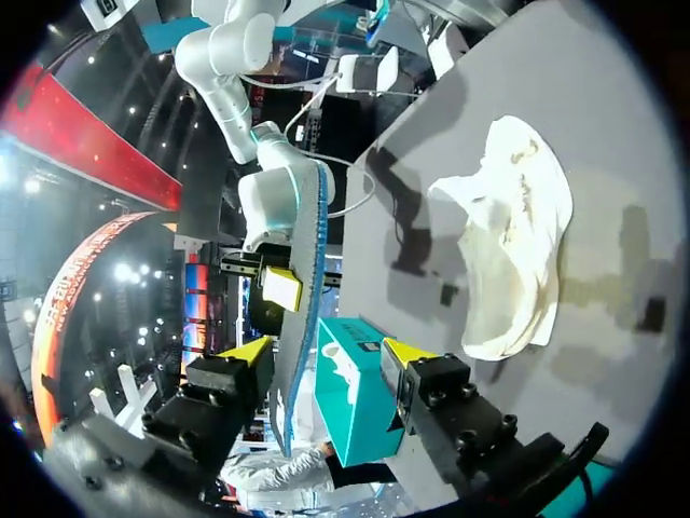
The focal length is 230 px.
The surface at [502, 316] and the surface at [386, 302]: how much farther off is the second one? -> 414 millimetres.
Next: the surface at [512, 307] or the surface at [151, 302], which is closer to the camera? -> The surface at [512, 307] is closer to the camera.
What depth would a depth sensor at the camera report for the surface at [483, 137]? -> That's 276 millimetres.
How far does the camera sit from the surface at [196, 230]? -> The depth is 2052 millimetres.
